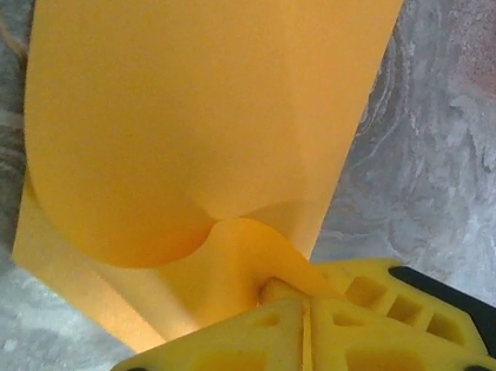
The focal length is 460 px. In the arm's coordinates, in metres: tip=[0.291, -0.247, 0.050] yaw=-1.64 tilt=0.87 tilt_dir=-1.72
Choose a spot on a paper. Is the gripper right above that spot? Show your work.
Paper: pixel (211, 65)
Spot straight below the gripper: (194, 245)
Offset right in the image ≈ 0.011 m
Offset up in the image ≈ 0.043 m
Image right, in the arm's axes = (cos(yaw), sin(yaw)) = (cos(-1.64), sin(-1.64)) = (-0.069, -0.998)
Image up, in the arm's axes = (-sin(yaw), cos(yaw)) = (0.998, -0.069)
Move = offset right * image right + offset up * image up = 0.011 * (-0.069, -0.998) + 0.043 * (0.998, -0.069) = (0.042, -0.014) m
New position = tip + move = (0.291, -0.247) + (0.042, -0.014) = (0.333, -0.261) m
Length of the move = sqrt(0.042^2 + (-0.014)^2) = 0.044 m
Lined up (within 0.02 m)? 0.044 >= 0.02, so no
